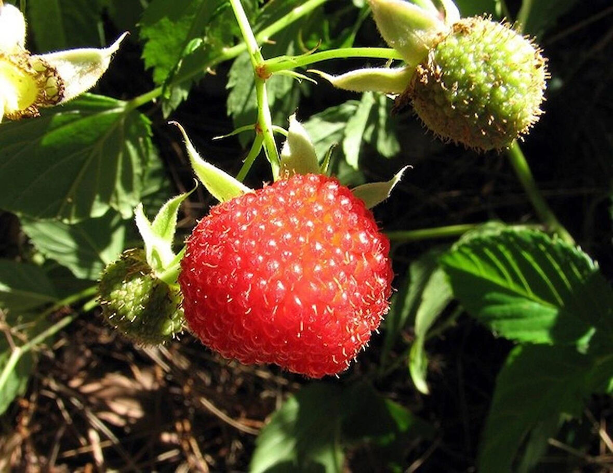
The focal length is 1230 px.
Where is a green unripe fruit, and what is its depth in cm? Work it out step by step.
Location: (479, 84)
Opposite edges: (401, 102), (544, 64)
Span in the image = √((544 - 401)² + (102 - 64)²) = 148 px
Actual span ≈ 1.5 cm
Distance = focal length × actual span / span in the image = 1230 × 1.5 / 148 = 12.5 cm
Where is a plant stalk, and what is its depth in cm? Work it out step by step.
Location: (535, 193)
Opposite edges: (508, 147), (571, 244)
Span in the image = √((571 - 508)² + (244 - 147)²) = 116 px
Actual span ≈ 1.7 cm
Distance = focal length × actual span / span in the image = 1230 × 1.7 / 116 = 18.0 cm
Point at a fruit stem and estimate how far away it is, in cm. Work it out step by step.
Location: (325, 56)
Opposite edges: (262, 66), (395, 50)
Span in the image = √((395 - 262)² + (66 - 50)²) = 134 px
Actual span ≈ 1.3 cm
Distance = focal length × actual span / span in the image = 1230 × 1.3 / 134 = 11.9 cm
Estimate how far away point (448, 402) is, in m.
0.196
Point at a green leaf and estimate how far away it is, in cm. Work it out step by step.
Location: (529, 286)
Opposite edges: (443, 256), (612, 317)
Span in the image = √((612 - 443)² + (317 - 256)²) = 180 px
Actual span ≈ 2.3 cm
Distance = focal length × actual span / span in the image = 1230 × 2.3 / 180 = 15.7 cm
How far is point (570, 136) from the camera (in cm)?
19.2
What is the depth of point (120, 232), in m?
0.167
